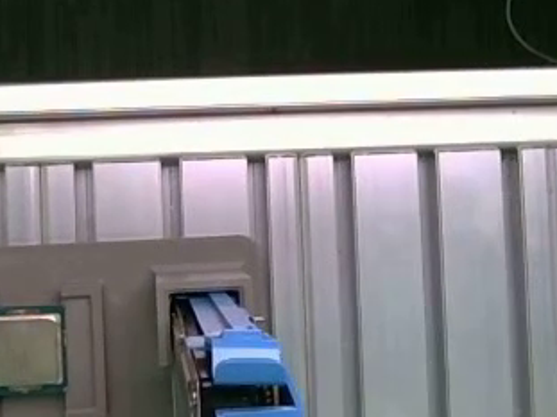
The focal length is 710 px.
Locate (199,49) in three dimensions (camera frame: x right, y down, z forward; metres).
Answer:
(-0.128, -0.256, 1.123)

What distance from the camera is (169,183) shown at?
0.322 meters

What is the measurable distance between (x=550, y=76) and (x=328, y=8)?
2.805 ft

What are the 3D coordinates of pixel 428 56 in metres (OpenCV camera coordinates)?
(0.242, -0.250, 1.191)

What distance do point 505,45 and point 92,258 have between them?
1057 mm

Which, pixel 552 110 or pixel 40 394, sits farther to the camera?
pixel 552 110

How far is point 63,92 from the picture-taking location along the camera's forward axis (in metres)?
0.311

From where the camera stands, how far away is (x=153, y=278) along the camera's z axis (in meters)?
0.311

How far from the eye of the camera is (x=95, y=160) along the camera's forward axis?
315 mm

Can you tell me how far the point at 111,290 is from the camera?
0.307 metres

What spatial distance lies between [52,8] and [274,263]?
2.964ft

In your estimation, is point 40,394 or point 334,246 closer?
point 40,394

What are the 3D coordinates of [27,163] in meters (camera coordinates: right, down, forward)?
(-0.114, -0.020, 0.310)

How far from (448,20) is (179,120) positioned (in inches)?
38.21

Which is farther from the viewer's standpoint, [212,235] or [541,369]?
[541,369]

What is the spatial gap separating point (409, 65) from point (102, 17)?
504 millimetres

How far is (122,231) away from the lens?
316 millimetres

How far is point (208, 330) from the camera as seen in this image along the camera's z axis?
0.215 metres

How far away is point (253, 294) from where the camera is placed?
0.315 metres

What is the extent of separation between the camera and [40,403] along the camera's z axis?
30.3cm
